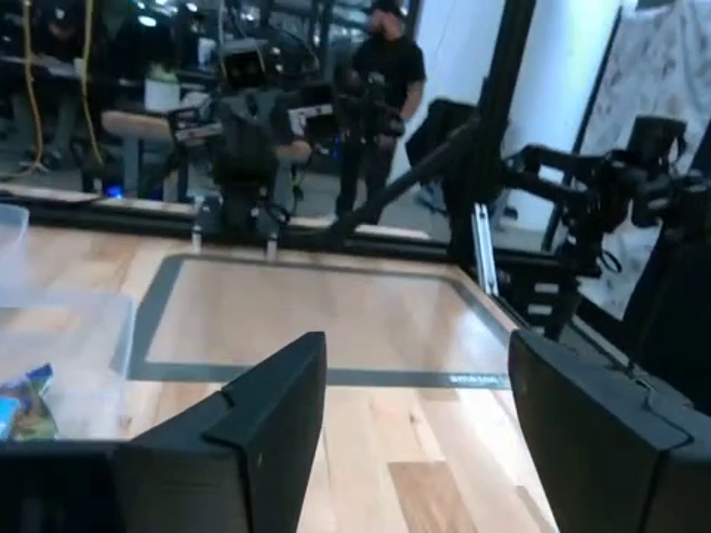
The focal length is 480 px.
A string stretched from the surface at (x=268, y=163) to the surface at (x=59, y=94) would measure 3.941m.
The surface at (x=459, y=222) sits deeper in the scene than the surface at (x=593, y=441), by 0.714m.
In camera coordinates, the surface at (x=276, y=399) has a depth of 0.072m.
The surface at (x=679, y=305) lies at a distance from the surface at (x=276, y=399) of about 2.606m.
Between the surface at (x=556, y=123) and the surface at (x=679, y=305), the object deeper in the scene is the surface at (x=556, y=123).
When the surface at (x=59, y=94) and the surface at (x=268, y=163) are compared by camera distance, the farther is the surface at (x=59, y=94).
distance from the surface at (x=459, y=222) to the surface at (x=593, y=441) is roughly 0.734m
